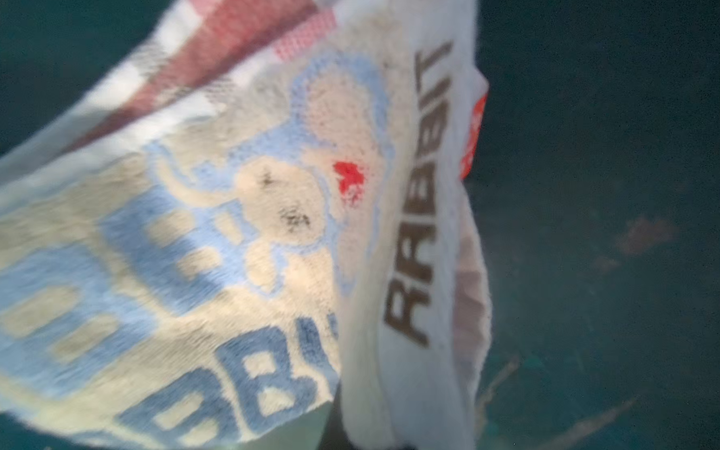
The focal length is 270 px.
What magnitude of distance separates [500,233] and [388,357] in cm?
5.3

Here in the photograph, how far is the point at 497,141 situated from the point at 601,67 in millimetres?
27

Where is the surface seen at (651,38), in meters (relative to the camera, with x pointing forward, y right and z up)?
(0.062, 0.069, 0.041)

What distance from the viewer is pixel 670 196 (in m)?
0.078

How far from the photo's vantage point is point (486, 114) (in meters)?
0.073

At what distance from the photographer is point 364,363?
0.235 ft

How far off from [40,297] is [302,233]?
0.274ft

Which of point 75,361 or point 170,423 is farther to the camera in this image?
point 170,423

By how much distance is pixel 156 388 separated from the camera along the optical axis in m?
0.110

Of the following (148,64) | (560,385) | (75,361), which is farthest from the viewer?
(560,385)

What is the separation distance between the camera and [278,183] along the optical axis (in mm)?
84

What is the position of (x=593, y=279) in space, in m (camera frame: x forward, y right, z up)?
(0.093, 0.079, -0.017)

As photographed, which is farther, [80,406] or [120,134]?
[80,406]

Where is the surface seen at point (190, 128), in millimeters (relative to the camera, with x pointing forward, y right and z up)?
(76, -48, 26)

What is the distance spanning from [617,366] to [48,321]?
0.204m

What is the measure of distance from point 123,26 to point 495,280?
134 millimetres

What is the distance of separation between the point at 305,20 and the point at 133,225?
77 millimetres

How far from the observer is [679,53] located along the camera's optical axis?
0.207ft

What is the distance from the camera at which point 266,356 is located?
117mm

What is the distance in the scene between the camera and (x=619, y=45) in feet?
0.208

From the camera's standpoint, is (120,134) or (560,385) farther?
(560,385)

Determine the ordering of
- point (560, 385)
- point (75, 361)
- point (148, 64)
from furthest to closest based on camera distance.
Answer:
point (560, 385) → point (75, 361) → point (148, 64)

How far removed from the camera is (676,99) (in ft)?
0.221
